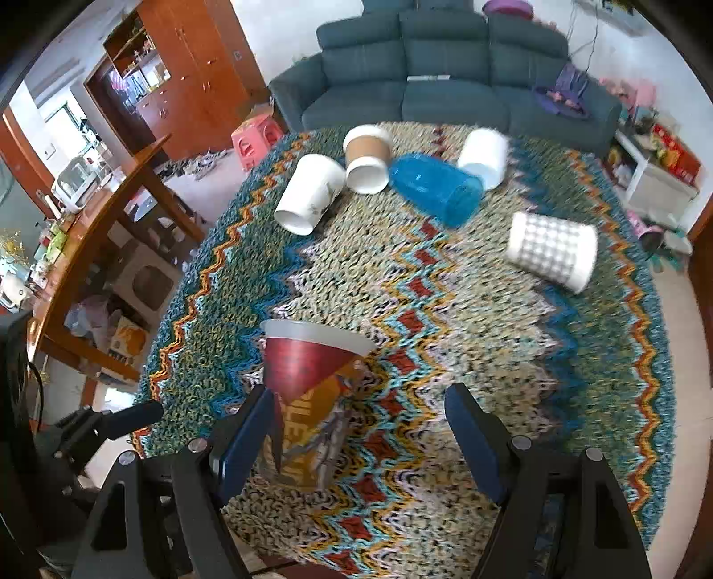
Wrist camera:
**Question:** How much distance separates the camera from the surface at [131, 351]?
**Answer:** 42.3 inches

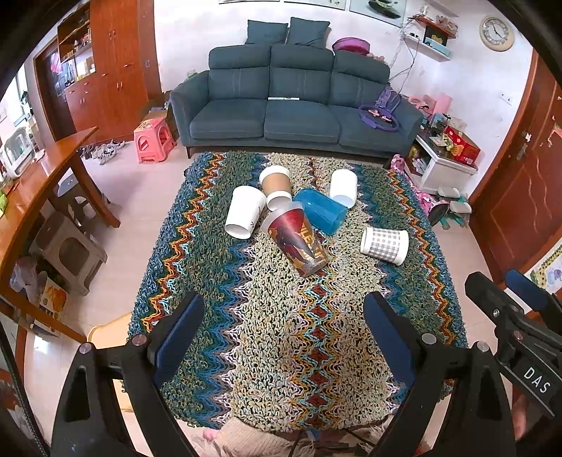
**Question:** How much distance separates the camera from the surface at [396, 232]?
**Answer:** 14.6 inches

